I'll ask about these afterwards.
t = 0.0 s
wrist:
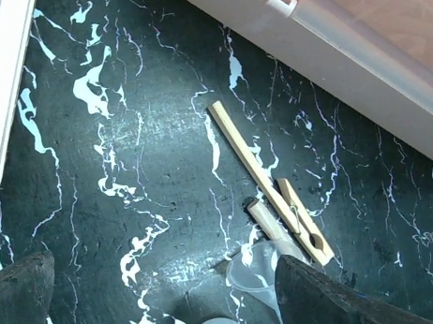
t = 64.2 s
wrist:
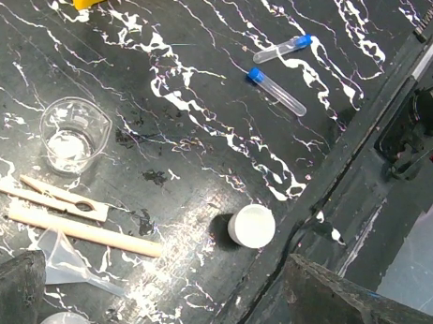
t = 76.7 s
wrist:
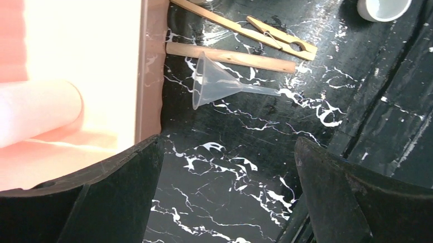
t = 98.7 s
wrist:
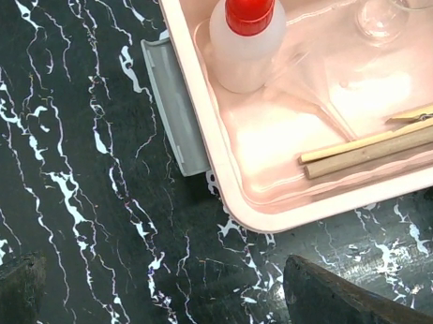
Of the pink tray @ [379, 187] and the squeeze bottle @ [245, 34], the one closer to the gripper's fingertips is the pink tray.
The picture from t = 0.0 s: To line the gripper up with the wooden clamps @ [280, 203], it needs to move 10.1 cm to the right.
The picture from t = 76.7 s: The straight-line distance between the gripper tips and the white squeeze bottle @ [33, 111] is 21.4 cm.
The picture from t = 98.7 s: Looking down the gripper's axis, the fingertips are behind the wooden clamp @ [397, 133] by 21.8 cm.
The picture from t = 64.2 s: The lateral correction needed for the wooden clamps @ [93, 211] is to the left.
